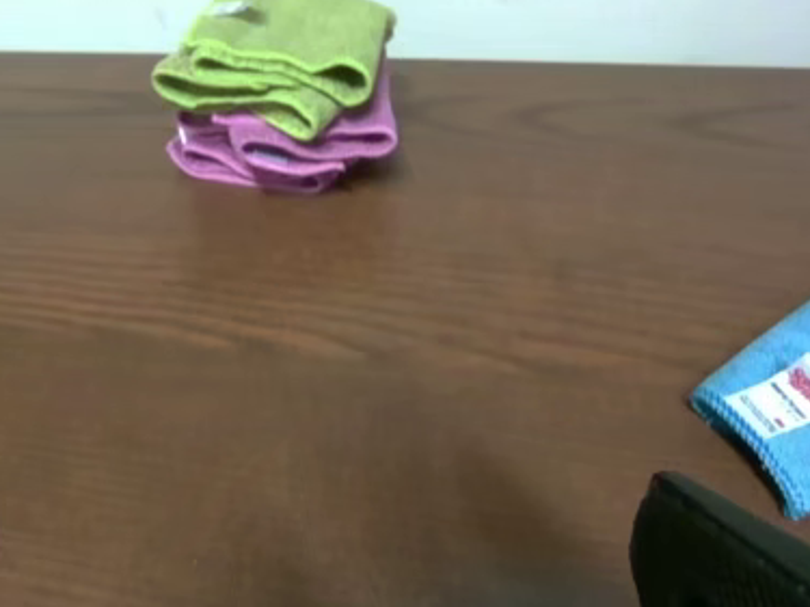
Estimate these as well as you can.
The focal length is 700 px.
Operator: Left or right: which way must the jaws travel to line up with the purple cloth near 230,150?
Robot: Left
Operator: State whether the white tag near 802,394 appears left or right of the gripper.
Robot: Right
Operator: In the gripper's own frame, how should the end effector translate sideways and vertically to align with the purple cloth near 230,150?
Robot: 0.046 m left and 0.057 m down
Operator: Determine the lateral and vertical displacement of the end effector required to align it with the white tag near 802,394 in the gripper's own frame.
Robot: 0.194 m right and 0.094 m down
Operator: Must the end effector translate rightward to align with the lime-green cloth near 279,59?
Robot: No
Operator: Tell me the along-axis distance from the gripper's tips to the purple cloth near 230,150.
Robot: Around 0.342 m
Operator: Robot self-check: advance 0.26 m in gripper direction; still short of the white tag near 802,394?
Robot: No
